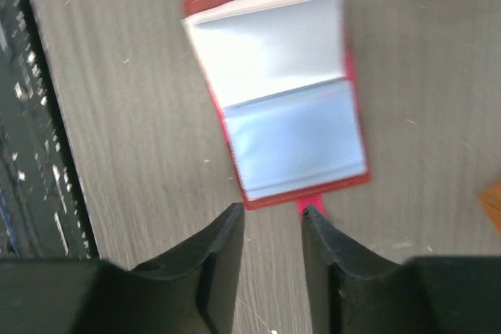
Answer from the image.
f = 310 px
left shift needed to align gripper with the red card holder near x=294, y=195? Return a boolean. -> False
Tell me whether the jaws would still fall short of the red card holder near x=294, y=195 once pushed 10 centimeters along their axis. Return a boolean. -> False
